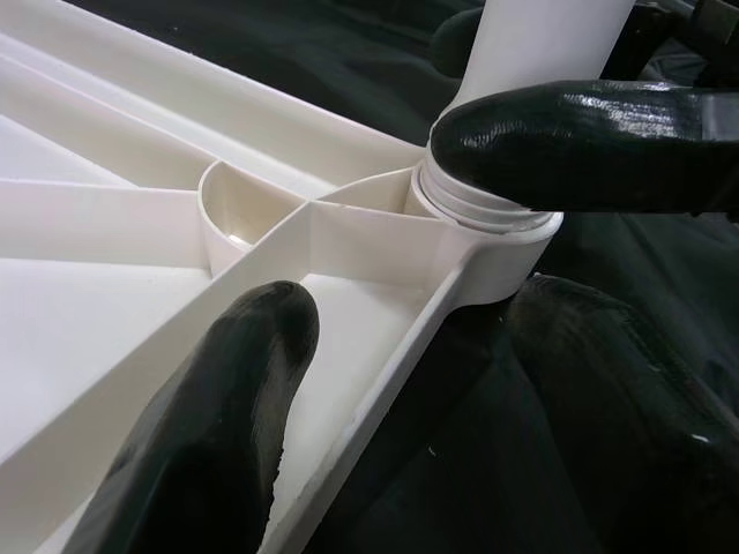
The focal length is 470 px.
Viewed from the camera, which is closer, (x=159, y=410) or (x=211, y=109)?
(x=159, y=410)

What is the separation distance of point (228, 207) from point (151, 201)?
2.7cm

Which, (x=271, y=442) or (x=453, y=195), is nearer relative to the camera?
(x=271, y=442)

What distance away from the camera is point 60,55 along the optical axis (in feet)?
0.79

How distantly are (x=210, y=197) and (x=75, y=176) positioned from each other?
0.247 ft

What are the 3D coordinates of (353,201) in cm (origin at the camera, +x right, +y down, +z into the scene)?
(-0.7, -2.6, 16.5)

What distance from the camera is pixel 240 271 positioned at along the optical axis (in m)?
0.13

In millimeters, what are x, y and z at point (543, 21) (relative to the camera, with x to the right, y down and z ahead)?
(41, -61, 112)

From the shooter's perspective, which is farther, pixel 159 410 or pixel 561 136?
pixel 561 136

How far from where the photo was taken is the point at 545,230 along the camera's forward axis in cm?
15.7

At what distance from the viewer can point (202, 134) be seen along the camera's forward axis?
0.22m

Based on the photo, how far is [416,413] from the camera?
0.15 m

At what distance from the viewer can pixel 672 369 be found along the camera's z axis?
2.41 inches

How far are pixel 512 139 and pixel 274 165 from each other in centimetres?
13.8

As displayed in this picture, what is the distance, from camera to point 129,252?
16.3 cm

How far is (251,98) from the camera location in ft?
0.67

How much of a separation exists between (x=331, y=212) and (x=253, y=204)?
3.4 centimetres

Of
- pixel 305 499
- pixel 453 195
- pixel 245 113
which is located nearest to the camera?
pixel 305 499

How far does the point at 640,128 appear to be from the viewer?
9.1 cm

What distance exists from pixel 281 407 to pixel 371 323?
7.5 centimetres

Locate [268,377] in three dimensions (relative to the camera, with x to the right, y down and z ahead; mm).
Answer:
(-16, 15, 68)

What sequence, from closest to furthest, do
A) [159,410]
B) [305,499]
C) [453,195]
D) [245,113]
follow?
1. [159,410]
2. [305,499]
3. [453,195]
4. [245,113]

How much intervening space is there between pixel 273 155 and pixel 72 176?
0.08 metres
